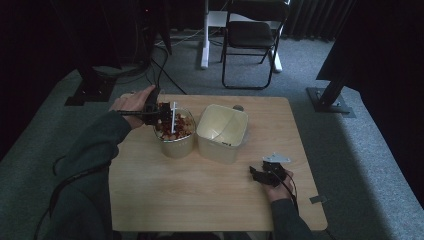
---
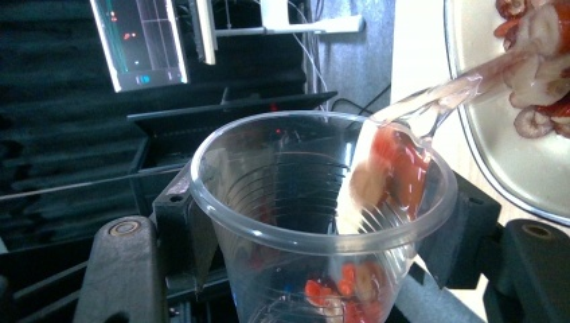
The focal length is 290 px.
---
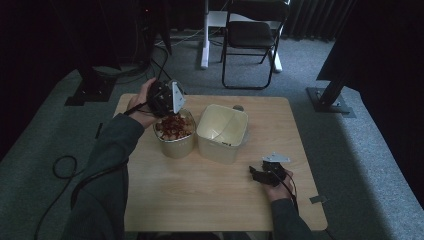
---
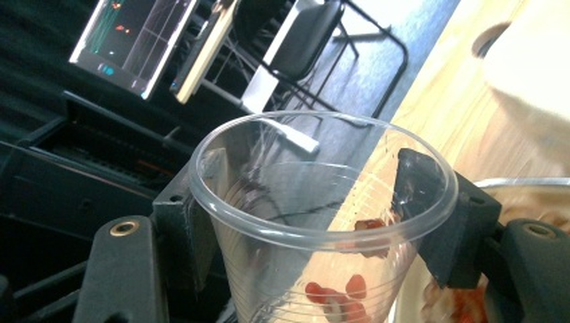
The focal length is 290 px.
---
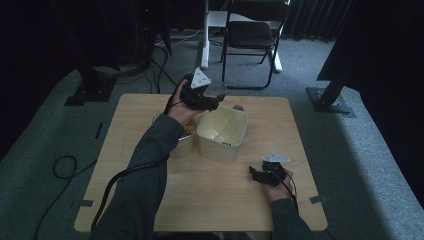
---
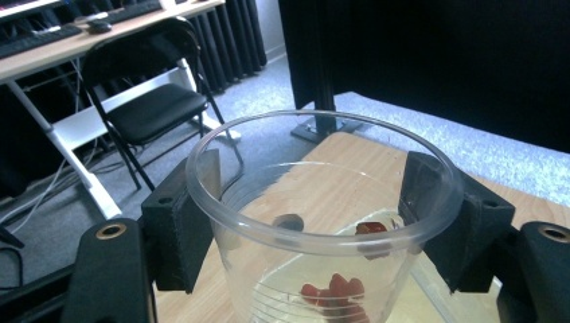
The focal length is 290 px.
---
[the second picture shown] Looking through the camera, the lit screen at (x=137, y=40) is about 1.41 m away.
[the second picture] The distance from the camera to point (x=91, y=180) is 1.90 m.
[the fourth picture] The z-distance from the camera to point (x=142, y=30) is 1.40 m.
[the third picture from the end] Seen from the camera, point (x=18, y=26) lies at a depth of 1.49 m.
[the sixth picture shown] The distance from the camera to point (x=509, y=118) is 1.04 m.
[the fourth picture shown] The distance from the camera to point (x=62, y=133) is 1.45 m.
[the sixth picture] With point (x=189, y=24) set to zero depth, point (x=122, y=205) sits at 0.38 m.
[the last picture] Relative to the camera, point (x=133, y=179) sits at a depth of 1.46 m.
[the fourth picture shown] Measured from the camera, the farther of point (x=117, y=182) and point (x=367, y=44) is point (x=367, y=44).
